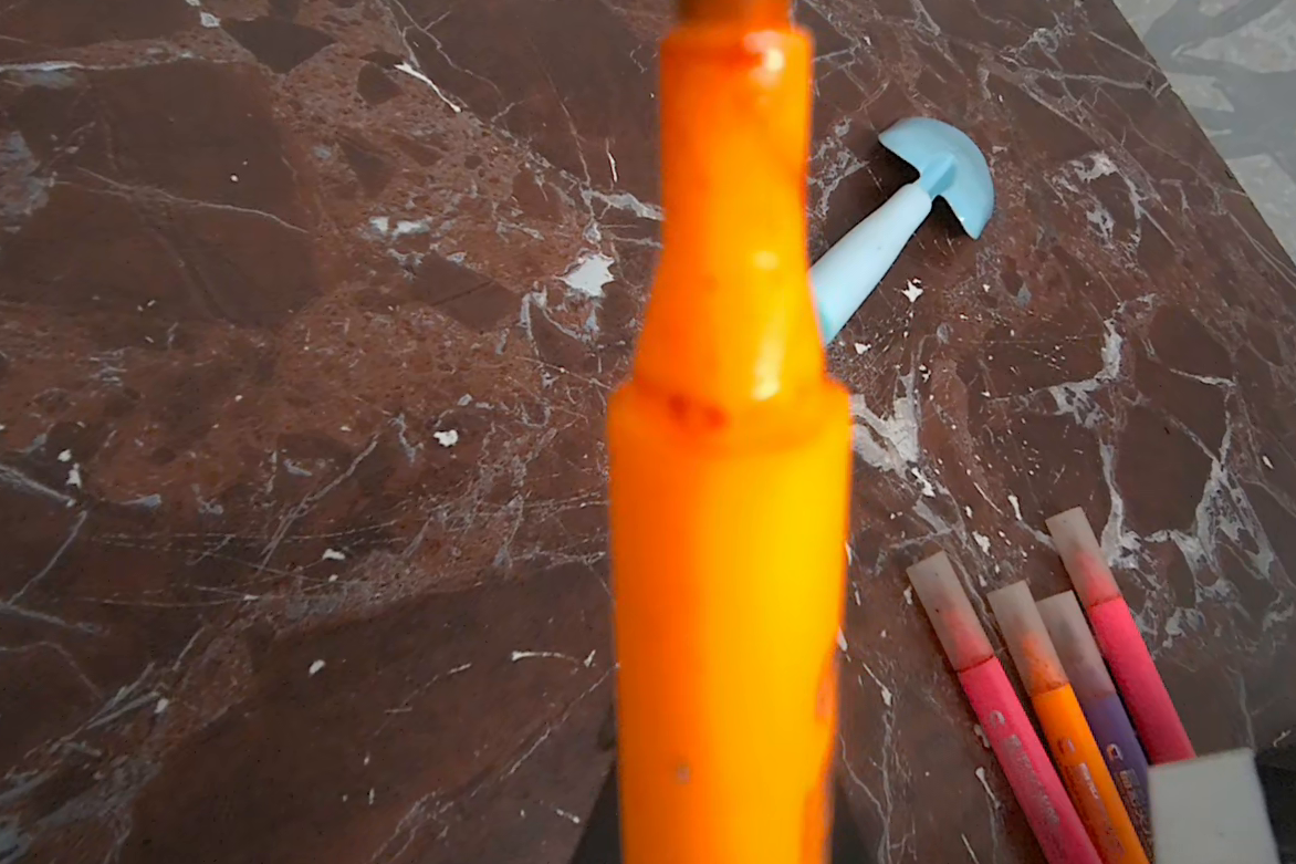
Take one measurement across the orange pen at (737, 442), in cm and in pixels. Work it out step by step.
Actual span ≈ 1.8 cm
Edges: (608, 446), (849, 440)
Apparent span = √((849 - 608)² + (446 - 440)²) = 241 px
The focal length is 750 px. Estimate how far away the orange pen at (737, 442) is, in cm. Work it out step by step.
Depth = focal length · actual span / apparent span = 750 · 1.8 / 241 = 5.6 cm
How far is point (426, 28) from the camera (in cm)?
29.1
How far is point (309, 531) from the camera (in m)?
0.197
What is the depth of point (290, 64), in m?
0.257
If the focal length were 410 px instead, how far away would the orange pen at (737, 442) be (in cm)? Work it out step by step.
Depth = focal length · actual span / apparent span = 410 · 1.8 / 241 = 3.1 cm
